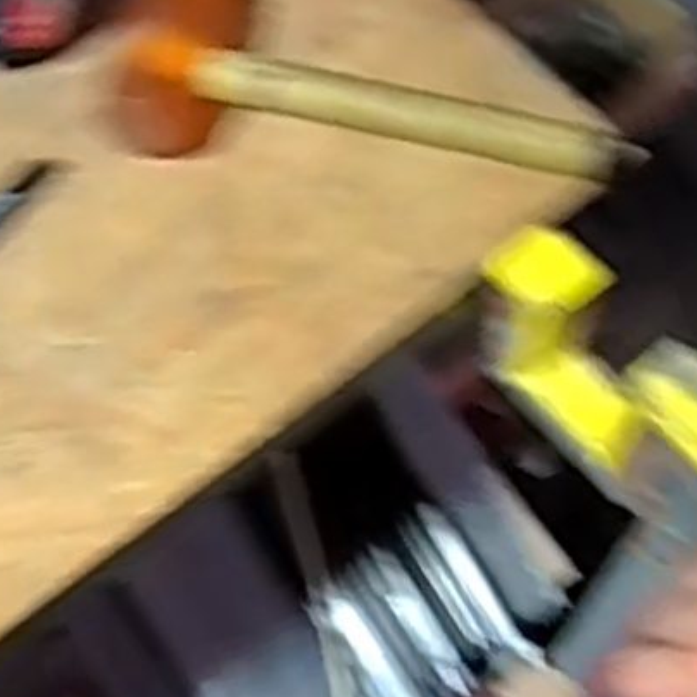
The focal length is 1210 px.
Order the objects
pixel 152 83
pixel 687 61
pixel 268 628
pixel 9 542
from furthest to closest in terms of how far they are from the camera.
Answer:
1. pixel 687 61
2. pixel 268 628
3. pixel 152 83
4. pixel 9 542

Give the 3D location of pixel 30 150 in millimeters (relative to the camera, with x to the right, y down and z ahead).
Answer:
(-192, -119, 720)

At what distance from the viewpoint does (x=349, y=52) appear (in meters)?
0.77

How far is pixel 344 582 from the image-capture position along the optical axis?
3.343 ft

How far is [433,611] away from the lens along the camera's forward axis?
3.367 feet

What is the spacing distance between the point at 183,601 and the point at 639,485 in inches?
15.77

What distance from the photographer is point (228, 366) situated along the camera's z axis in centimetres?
66.4

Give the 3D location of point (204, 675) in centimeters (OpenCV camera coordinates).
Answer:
(-11.7, 26.5, 97.4)

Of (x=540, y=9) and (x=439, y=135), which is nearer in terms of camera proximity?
(x=439, y=135)

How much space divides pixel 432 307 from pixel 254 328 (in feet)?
0.33

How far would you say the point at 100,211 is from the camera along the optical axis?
0.70m

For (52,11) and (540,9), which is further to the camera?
(540,9)

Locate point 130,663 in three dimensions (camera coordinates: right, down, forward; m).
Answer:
(-0.176, 0.253, 0.963)

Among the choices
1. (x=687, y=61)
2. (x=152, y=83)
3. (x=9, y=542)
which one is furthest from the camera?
(x=687, y=61)

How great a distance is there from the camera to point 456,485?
1.08m

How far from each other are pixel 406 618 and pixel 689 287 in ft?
2.48

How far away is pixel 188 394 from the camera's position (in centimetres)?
65.6

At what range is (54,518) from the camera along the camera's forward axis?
62.3 cm

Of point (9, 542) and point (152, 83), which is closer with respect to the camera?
point (9, 542)

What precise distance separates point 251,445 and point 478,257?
0.575 feet

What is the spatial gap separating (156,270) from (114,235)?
0.108 ft

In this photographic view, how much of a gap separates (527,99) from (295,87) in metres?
0.15

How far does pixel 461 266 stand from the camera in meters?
0.69
